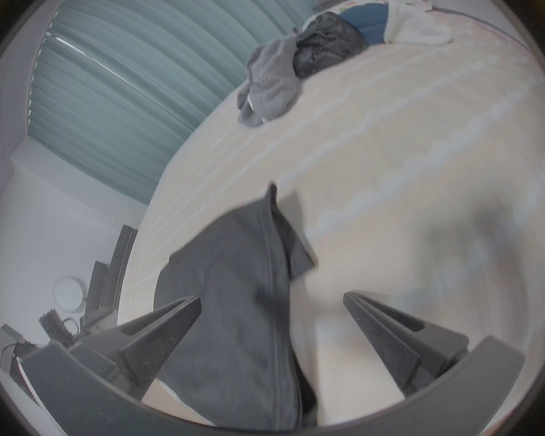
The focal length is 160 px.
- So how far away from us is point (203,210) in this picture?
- 27.5 centimetres.
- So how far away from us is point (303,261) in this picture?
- 11.9 centimetres.
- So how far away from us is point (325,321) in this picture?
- 9.3 centimetres.
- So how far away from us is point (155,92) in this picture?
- 96.4 centimetres.
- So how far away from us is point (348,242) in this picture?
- 10.7 centimetres.
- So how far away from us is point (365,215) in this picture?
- 10.6 centimetres.
